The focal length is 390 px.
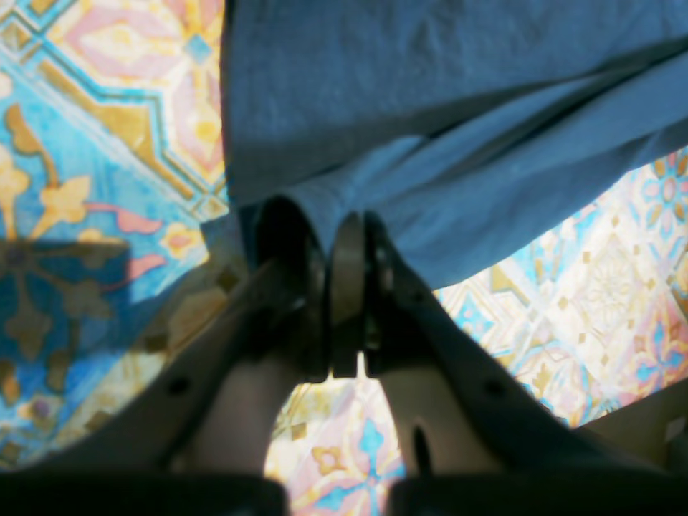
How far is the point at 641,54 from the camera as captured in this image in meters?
0.223

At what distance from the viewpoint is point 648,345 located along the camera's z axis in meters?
0.286

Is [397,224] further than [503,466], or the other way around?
[397,224]

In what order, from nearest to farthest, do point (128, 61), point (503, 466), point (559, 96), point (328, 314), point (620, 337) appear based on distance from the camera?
point (503, 466) → point (328, 314) → point (128, 61) → point (559, 96) → point (620, 337)

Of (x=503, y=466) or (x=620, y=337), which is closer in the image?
(x=503, y=466)

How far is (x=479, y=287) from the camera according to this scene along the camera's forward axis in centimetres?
20.5

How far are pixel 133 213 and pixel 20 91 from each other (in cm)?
4.7

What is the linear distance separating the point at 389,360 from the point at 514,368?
0.535 feet

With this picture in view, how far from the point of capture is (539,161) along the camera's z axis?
0.196 m

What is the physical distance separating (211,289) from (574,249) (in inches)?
8.35

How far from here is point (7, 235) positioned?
0.394ft

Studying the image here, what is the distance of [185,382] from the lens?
0.212ft

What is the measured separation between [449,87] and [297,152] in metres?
0.078

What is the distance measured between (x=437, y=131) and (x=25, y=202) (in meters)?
0.156

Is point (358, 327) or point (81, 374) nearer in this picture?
point (358, 327)

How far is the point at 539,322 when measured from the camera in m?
0.232

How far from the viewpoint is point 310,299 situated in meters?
0.092

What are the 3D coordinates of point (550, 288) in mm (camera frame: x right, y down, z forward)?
(123, 18, 232)

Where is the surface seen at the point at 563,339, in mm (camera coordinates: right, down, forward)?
(138, 51, 243)

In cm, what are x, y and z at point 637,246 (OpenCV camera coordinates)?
(20.2, -0.8, 26.6)

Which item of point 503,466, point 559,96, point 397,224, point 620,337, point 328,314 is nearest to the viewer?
point 503,466

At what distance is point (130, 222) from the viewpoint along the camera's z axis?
5.26 inches

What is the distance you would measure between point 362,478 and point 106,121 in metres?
0.184
